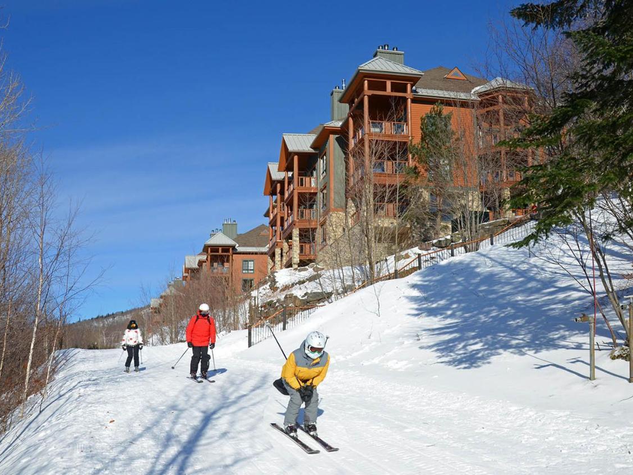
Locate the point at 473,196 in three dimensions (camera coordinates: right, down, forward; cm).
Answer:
(795, -208, 2949)

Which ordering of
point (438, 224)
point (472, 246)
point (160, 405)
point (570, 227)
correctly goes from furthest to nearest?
point (438, 224), point (472, 246), point (570, 227), point (160, 405)

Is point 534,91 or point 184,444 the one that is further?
point 534,91

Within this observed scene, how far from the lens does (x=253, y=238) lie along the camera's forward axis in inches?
2773

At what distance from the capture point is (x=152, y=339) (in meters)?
45.9

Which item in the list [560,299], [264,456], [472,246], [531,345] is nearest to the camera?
[264,456]

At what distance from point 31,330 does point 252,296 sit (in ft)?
74.8

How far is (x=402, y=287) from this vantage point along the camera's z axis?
2243 centimetres

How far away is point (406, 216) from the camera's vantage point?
32962 mm

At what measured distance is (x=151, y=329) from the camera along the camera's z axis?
5088 cm

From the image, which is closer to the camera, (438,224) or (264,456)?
(264,456)

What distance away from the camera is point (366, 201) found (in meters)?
26.7

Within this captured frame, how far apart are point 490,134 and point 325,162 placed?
54.7ft

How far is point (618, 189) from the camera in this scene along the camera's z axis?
961 centimetres

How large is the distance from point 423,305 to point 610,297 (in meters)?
9.37

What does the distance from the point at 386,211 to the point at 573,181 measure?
2139cm

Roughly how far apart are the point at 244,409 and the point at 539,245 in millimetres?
15062

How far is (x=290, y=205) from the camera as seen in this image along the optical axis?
50.4 m

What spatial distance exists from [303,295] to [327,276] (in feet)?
8.66

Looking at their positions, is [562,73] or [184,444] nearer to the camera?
[184,444]

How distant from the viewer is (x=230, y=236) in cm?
7161

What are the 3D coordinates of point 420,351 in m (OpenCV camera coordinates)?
(2.69, 2.95, 15.06)

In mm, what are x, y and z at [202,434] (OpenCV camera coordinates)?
(-1617, 2796, 8163)
